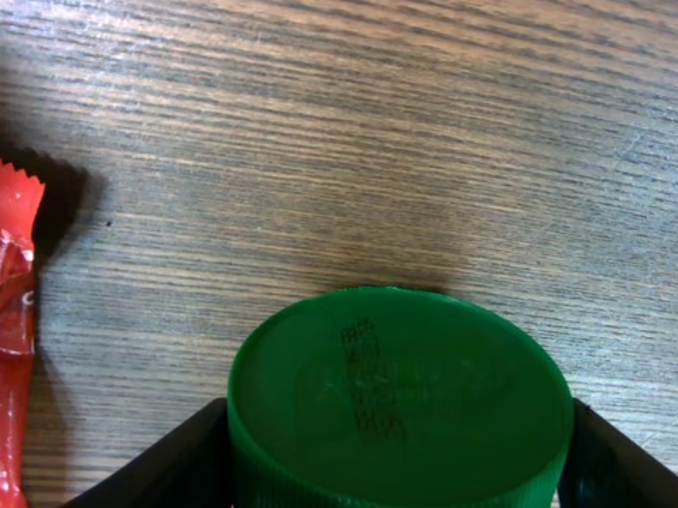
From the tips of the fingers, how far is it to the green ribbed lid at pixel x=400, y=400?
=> 13 mm from the fingertips.
